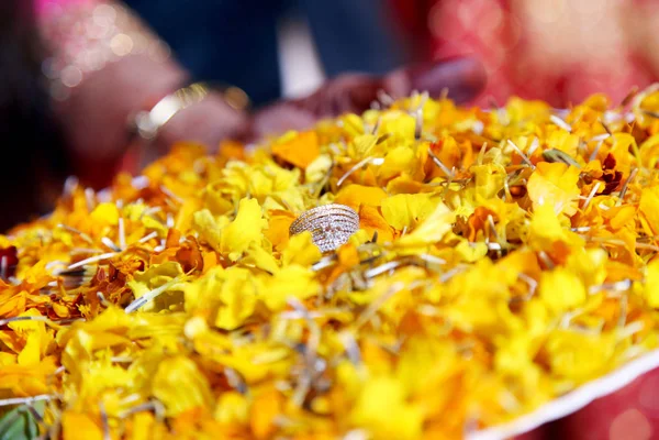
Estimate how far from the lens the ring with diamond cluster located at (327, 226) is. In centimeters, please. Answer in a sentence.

The range from the camera to the ring with diamond cluster located at (327, 226) is 28 cm.

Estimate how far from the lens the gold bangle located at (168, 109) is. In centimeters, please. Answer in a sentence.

The range from the camera to the gold bangle located at (168, 109) is 53 cm.

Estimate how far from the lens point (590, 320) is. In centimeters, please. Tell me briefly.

The range from the camera to point (590, 320) is 24 cm.

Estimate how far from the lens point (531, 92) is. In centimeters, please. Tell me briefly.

The range from the camera to point (531, 92) is 61 cm.

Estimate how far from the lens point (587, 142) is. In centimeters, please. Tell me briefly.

The range from the camera to point (587, 142) is 30 cm.

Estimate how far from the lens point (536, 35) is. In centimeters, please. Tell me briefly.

The range from the camera to point (536, 35) is 60 cm.

